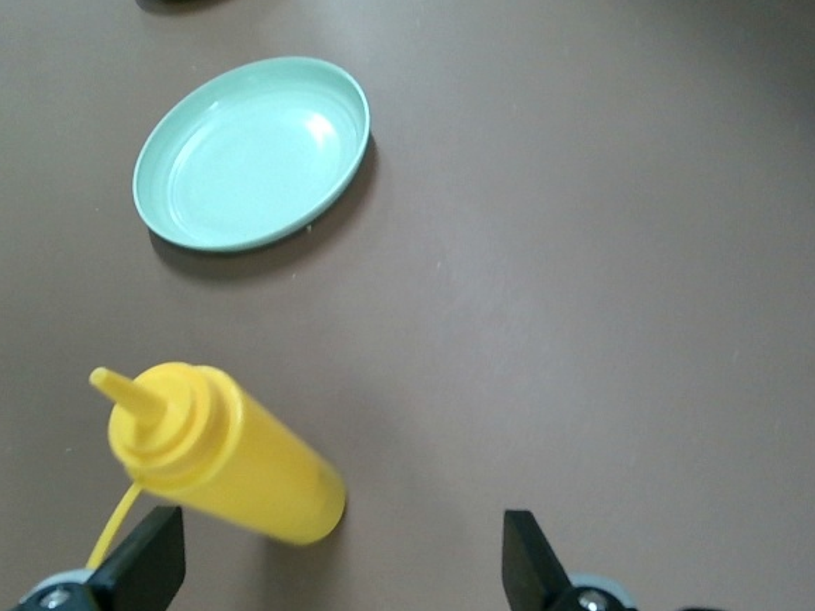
**Is the gap between the fingertips and the mint-green plate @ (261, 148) smaller than 20 centimetres?**
no

**sideways move needed to align with the yellow mustard bottle? Answer in a sentence.**
I need to move sideways to line up with the yellow mustard bottle, and the move is 5.1 centimetres left.

**If we only count the gripper's forward direction, how far is the yellow mustard bottle from the fingertips? Answer in a sentence.**
Looking down the gripper's axis, the fingertips are behind the yellow mustard bottle by 1.3 centimetres.

**In the gripper's own coordinates, how far up or down is the yellow mustard bottle from its approach axis? Answer in a sentence.**
For the arm to point straight at the yellow mustard bottle, its up/down shift in the gripper's own frame is 2.2 centimetres up.

